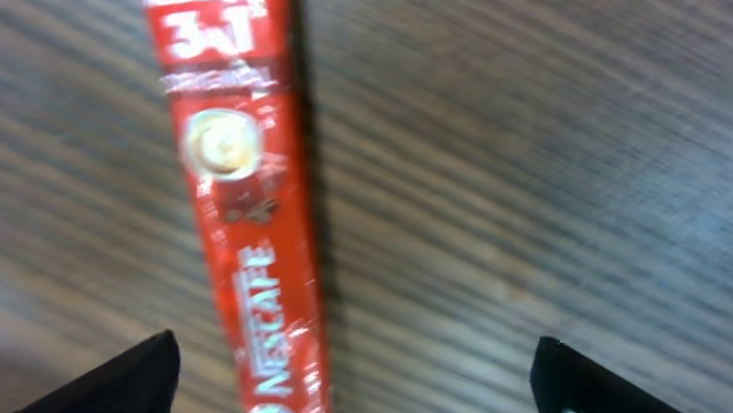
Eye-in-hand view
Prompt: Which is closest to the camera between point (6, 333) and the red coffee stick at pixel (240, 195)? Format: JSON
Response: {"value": "red coffee stick at pixel (240, 195)"}

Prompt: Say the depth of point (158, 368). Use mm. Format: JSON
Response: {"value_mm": 85}

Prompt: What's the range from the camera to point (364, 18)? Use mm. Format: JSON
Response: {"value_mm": 85}

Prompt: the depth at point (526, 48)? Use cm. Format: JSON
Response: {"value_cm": 8.5}

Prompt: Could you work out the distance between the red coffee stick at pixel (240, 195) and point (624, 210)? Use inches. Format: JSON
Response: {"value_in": 3.5}

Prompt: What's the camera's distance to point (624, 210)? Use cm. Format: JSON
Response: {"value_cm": 9.6}

